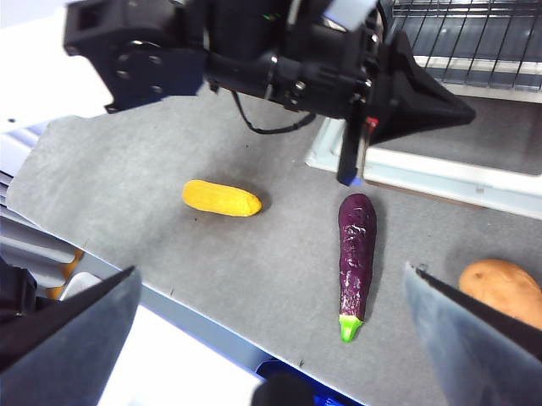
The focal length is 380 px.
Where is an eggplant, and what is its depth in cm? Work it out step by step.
Pixel: (356, 211)
Edges: (357, 194), (357, 327)
Size in the image = 327 - 194 = 133 px
Actual size: about 15.3 cm
Distance from the camera = focal length * actual size / size in the image = 380 * 15.3 / 133 = 43.7 cm
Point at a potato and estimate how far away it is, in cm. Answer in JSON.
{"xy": [497, 282], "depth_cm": 34.3}
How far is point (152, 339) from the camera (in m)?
0.533
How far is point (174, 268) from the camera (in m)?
0.568
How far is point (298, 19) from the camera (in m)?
0.227
